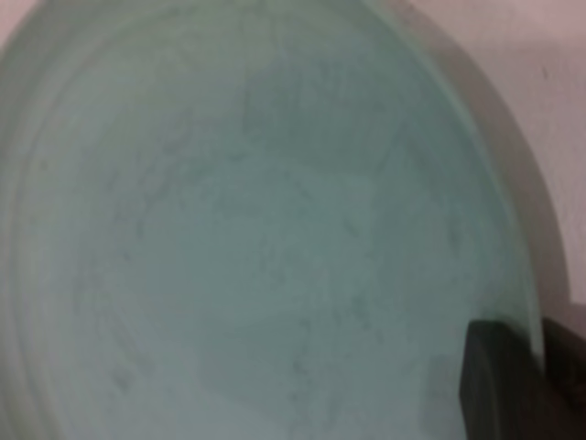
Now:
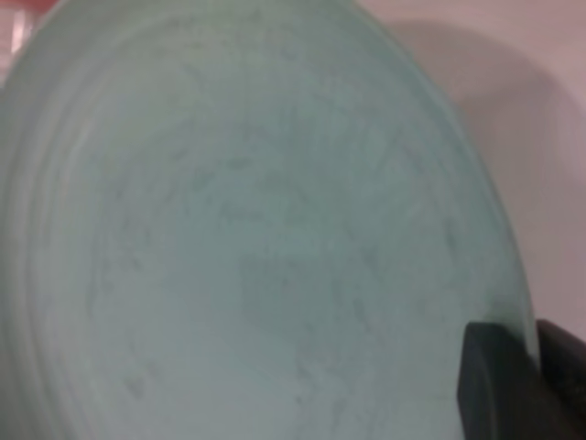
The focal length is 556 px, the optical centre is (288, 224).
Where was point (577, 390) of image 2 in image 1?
on the gripper
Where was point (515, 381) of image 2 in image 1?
on the gripper
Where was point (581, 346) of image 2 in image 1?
on the gripper
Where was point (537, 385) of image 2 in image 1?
on the gripper
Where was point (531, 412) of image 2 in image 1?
on the gripper
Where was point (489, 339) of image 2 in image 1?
on the gripper
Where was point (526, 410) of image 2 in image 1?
on the gripper
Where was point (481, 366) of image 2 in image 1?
on the gripper
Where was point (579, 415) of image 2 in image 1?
on the gripper
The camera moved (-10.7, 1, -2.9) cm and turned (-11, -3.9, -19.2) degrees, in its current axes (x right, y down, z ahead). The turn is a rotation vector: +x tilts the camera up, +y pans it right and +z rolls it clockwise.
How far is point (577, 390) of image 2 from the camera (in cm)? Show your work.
Match in image 1: it moves with the camera, so can't triangulate
Estimated depth ≈ 10.6 cm
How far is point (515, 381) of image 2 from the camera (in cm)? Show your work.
Match in image 1: it moves with the camera, so can't triangulate
Estimated depth ≈ 9.8 cm
